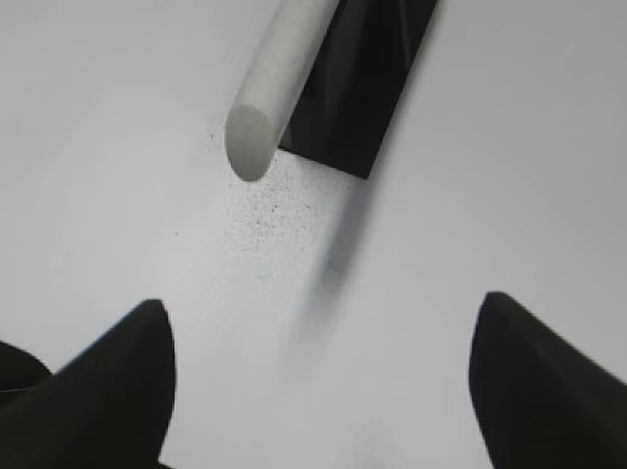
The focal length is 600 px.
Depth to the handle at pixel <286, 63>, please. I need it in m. 0.210 m.
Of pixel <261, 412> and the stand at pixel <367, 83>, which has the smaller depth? That would be pixel <261, 412>.
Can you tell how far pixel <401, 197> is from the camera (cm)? About 35.3 cm.
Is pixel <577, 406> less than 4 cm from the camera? No.
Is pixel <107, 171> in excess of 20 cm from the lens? Yes.
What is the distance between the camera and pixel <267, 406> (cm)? I'd say 32.1 cm.
